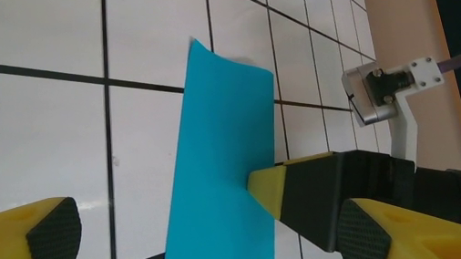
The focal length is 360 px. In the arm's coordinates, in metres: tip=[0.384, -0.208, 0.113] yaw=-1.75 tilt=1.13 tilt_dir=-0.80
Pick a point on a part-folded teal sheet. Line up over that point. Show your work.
Part-folded teal sheet: at (220, 233)
Where the gripper would land: (26, 216)
Offset right in the image ≈ 0.135 m
Offset up in the image ≈ -0.010 m
Image right, in the arm's axes = (cos(yaw), sin(yaw)) = (cos(-1.75), sin(-1.75)) = (-0.178, -0.984)
Image up, in the arm's axes = (-sin(yaw), cos(yaw)) = (0.984, -0.178)
Move = offset right × image right + offset up × image up = 0.135 × (-0.178, -0.984) + (-0.010) × (0.984, -0.178) = (-0.034, -0.131) m
Target = tip + move = (0.384, -0.208) + (-0.034, -0.131) = (0.350, -0.339) m
Distance to move = √((-0.034)² + (-0.131)²) = 0.135 m
Lined up already (within 0.02 m)? 0.135 ≥ 0.02, so no
